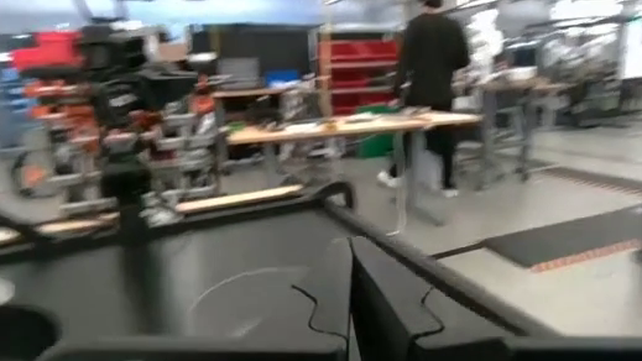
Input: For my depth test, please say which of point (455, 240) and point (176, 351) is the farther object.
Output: Point (455, 240)
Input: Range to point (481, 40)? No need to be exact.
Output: ~402 centimetres
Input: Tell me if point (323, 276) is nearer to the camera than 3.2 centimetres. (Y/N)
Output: N
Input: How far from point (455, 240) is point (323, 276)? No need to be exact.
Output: ~285 centimetres
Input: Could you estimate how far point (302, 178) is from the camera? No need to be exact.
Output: ~354 centimetres
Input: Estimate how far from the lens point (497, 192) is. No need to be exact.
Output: ~364 centimetres
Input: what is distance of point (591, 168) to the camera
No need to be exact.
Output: ~400 centimetres
